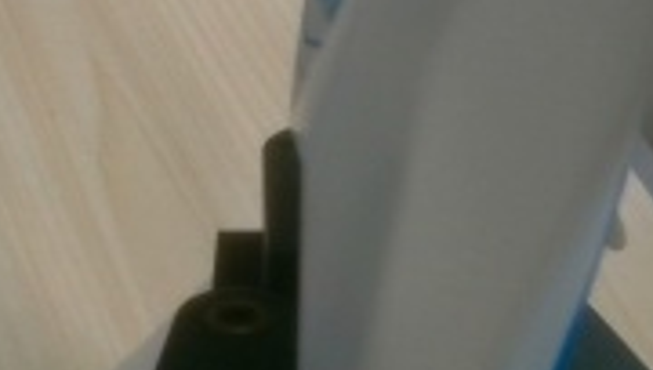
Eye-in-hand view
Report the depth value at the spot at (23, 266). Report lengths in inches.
I'd say 7.0 in.
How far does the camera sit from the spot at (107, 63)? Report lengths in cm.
It's roughly 23.2 cm from the lens.
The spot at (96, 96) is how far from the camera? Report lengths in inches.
Maybe 8.7 in.
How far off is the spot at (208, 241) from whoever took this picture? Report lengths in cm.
22.0 cm.
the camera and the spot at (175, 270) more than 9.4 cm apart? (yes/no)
yes
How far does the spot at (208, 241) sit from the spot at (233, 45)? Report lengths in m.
About 0.089 m apart.
